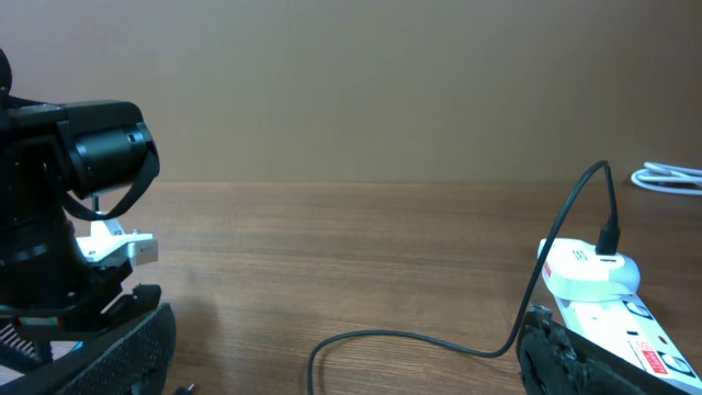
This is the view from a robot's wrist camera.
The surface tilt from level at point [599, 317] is 8°.
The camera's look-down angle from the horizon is 26°.
